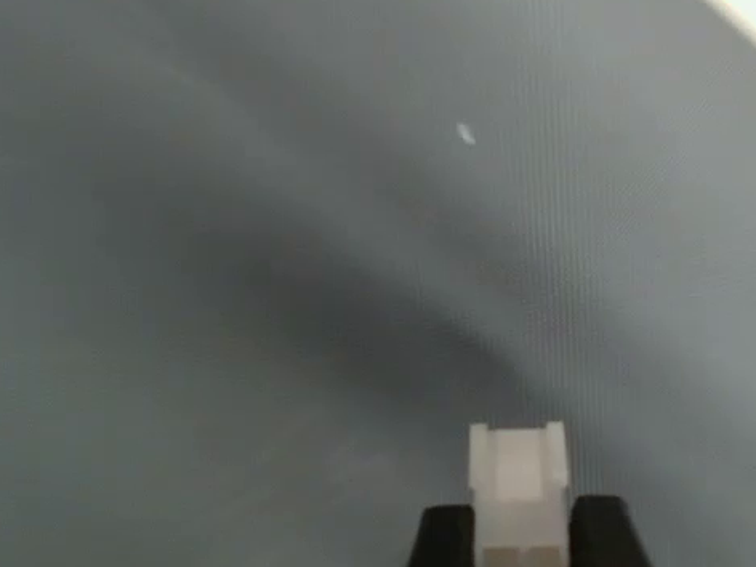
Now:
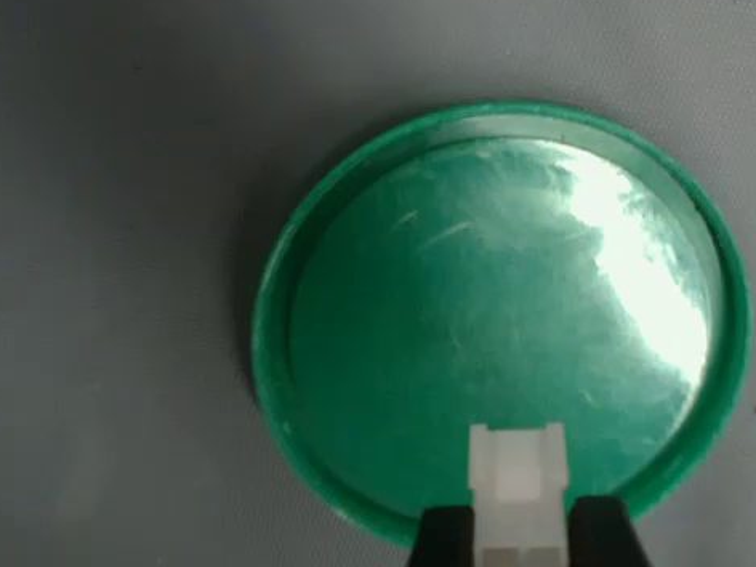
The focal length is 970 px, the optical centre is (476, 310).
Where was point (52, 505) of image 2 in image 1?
out of view
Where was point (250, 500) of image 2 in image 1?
out of view
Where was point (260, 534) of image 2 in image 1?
out of view
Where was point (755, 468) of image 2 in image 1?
out of view
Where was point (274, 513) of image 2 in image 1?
out of view
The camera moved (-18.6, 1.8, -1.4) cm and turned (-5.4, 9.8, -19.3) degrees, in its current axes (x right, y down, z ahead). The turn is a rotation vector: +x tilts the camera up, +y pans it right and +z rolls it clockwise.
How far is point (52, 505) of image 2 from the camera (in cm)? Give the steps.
Same point in image 1: out of view, so can't triangulate
Depth by eye ≈ 18.4 cm
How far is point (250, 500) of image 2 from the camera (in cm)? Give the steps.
Same point in image 1: out of view, so can't triangulate
Depth by eye ≈ 18.5 cm
